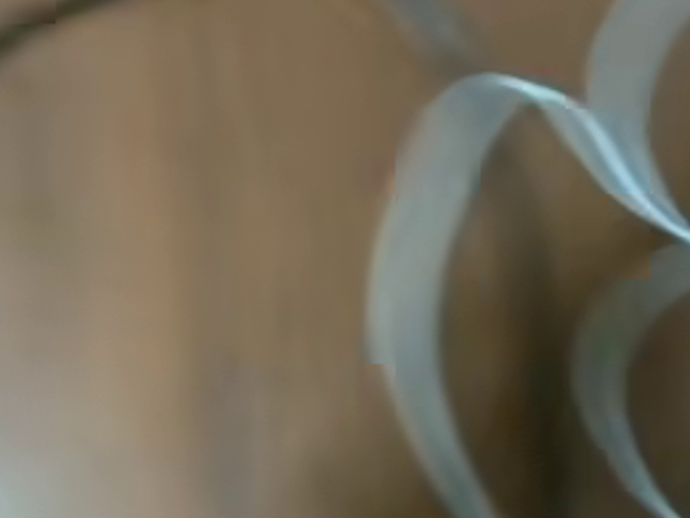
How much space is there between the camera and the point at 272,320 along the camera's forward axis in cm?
22.9

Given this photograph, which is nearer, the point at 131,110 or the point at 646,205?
the point at 131,110

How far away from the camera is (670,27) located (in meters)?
0.28

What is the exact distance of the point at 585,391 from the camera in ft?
0.80

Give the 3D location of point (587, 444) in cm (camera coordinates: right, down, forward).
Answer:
(6.9, 5.3, 23.9)

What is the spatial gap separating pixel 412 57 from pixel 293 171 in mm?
51

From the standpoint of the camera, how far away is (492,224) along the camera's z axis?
0.25 meters

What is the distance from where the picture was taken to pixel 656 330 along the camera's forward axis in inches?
9.91

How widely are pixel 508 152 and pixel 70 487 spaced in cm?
15.1

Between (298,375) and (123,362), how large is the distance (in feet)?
0.14

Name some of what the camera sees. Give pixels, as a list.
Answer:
- white cable [394, 309]

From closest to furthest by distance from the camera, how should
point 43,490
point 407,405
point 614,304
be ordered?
point 43,490
point 407,405
point 614,304

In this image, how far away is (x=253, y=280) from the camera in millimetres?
231

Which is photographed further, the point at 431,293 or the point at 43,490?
the point at 431,293

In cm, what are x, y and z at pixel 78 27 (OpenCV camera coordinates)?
(-7.0, -6.0, 23.8)

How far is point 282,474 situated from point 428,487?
39 millimetres

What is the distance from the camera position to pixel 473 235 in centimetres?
24.7

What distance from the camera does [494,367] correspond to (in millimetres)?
239
